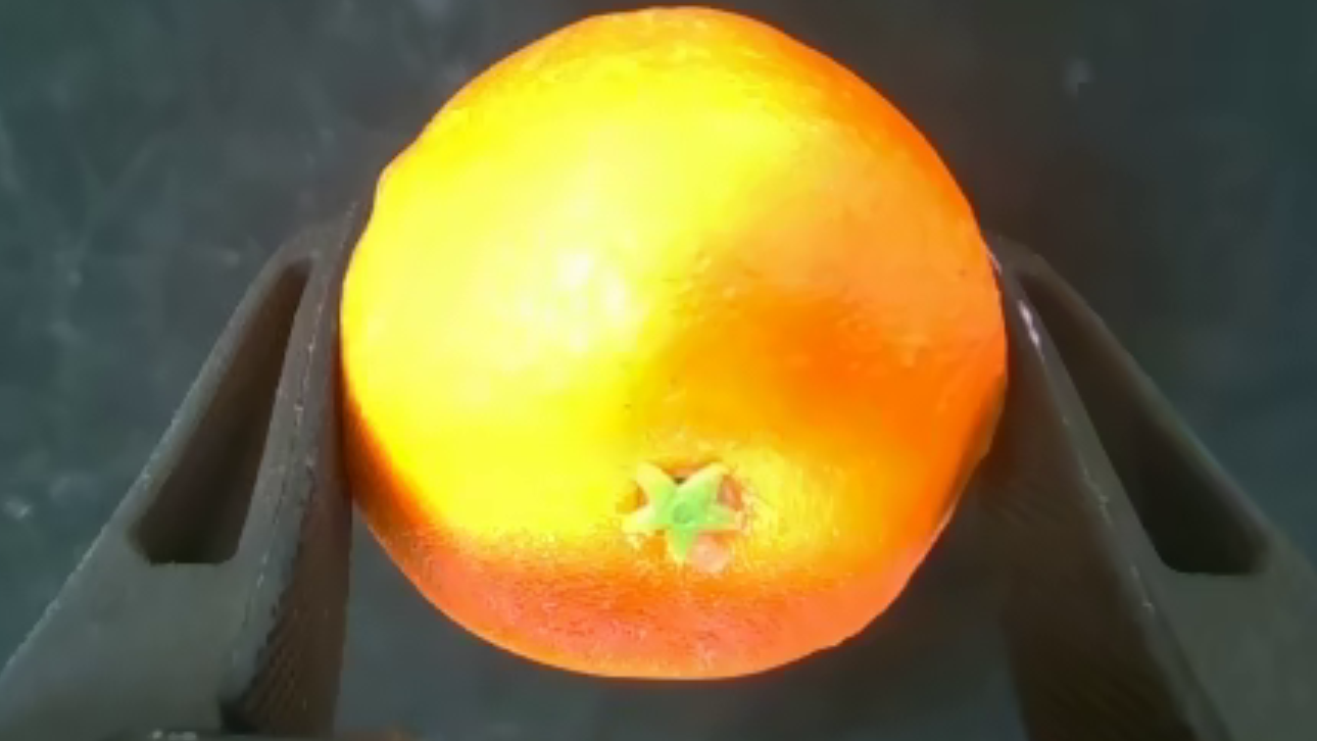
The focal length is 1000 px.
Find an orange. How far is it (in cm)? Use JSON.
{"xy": [672, 316], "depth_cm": 8.8}
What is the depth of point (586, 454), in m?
0.090
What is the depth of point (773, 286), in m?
0.089
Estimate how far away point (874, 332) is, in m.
0.092
